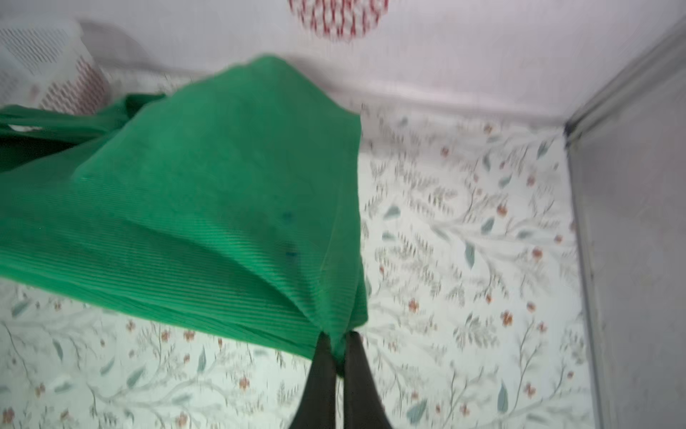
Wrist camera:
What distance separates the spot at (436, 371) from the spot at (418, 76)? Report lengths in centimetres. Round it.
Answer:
It comes to 46cm.
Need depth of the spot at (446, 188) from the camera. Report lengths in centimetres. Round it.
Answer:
Somewhere near 40cm.
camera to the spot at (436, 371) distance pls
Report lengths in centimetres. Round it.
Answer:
Maybe 32cm.
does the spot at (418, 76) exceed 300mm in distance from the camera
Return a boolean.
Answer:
True
